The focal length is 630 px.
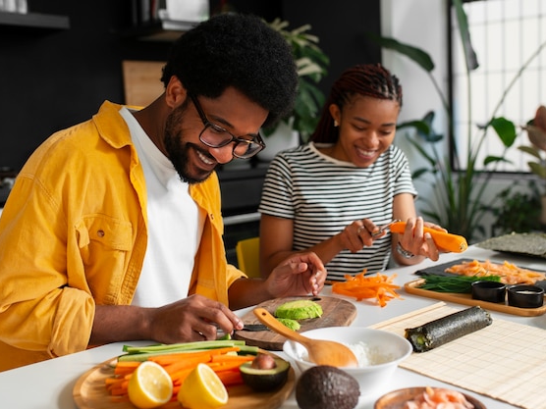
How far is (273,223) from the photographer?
2301 millimetres

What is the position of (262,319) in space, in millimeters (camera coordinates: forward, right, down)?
(1296, -21, 236)

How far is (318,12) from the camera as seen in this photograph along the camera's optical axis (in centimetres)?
488

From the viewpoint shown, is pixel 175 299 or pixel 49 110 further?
pixel 49 110

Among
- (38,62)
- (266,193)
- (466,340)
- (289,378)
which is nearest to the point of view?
(289,378)

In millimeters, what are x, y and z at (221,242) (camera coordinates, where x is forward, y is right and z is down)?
(1781, -145, 108)

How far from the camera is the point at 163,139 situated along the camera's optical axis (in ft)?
5.29

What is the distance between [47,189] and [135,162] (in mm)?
233

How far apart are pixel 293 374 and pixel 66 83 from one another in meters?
3.32

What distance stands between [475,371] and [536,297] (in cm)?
46

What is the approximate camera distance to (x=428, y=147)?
5.13m

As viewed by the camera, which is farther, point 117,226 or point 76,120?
point 76,120

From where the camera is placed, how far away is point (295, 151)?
7.96 feet

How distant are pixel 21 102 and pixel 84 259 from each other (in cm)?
266

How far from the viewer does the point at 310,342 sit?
114 cm

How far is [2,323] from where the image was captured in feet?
4.35

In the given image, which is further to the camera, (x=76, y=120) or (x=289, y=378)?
(x=76, y=120)

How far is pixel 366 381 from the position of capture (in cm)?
104

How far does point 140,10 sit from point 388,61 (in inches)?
75.7

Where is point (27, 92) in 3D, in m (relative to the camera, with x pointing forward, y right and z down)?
(3.81, -1.49, -0.68)

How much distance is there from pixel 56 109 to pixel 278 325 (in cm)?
310

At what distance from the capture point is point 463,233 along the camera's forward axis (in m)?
4.64

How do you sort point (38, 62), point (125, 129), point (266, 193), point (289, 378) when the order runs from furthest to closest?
point (38, 62) → point (266, 193) → point (125, 129) → point (289, 378)
